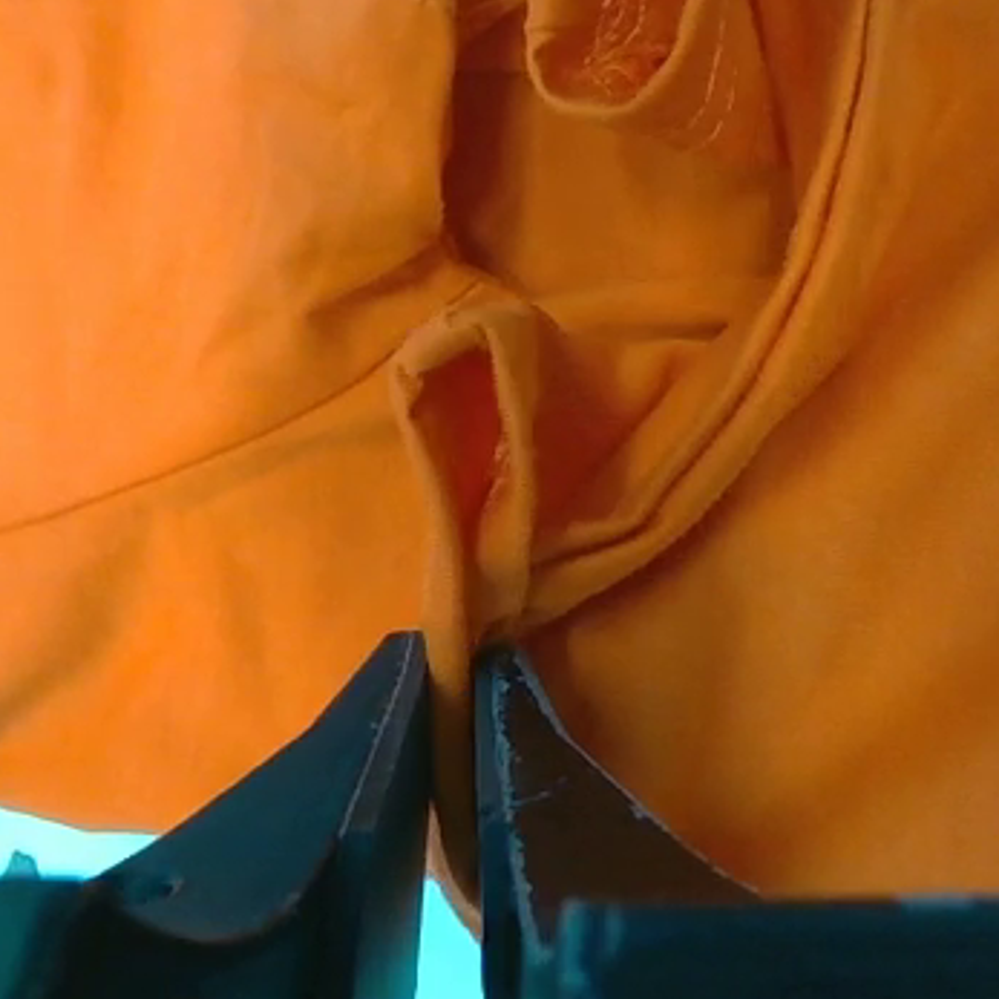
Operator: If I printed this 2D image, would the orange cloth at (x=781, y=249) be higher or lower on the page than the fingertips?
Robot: higher
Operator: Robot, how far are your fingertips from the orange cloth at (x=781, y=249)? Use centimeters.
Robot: approx. 7.6 centimetres
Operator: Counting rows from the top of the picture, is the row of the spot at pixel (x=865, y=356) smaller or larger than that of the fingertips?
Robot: smaller
